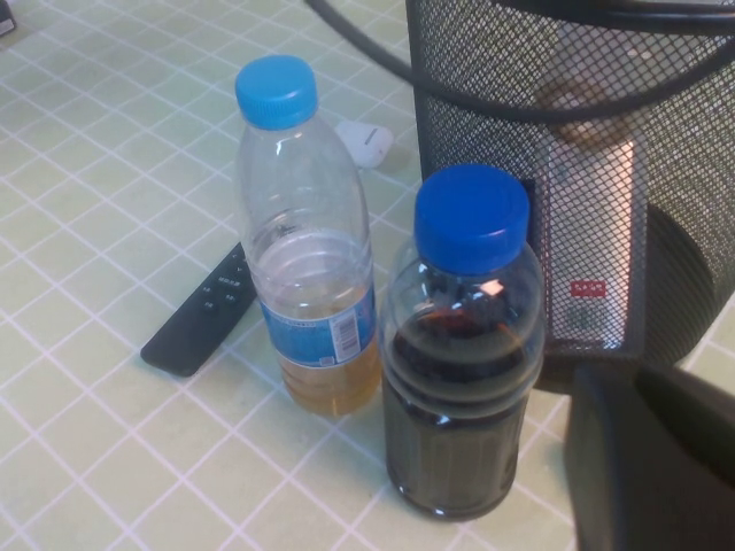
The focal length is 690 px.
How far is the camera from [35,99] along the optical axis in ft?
2.262

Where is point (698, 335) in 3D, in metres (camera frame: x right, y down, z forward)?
(0.196, 0.027, 0.412)

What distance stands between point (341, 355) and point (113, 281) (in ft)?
0.745

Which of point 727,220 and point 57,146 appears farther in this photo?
point 57,146

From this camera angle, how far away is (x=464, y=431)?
12.36 inches

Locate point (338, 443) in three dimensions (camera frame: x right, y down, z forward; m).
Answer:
(-0.016, 0.093, 0.425)

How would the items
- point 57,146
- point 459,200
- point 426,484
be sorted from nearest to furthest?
point 459,200 < point 426,484 < point 57,146

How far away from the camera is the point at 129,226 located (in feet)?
1.835

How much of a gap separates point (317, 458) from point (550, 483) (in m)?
0.137

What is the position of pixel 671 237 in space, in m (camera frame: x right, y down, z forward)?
(0.145, -0.025, 0.332)

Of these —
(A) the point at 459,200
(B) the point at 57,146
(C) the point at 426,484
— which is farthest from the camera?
(B) the point at 57,146

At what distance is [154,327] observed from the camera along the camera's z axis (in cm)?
49.2

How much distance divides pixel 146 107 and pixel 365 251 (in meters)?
0.413

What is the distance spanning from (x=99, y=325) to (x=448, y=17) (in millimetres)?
330

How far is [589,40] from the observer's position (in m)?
0.271

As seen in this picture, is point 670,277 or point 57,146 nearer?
point 670,277

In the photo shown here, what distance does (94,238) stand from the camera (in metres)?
0.552

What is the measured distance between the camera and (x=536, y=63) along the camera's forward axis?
0.295 meters

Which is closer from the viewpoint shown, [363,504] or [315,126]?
[315,126]

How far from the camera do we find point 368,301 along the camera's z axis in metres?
0.369

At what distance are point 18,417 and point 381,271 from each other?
0.260m

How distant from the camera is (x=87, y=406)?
1.484ft

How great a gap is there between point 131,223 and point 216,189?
0.073m
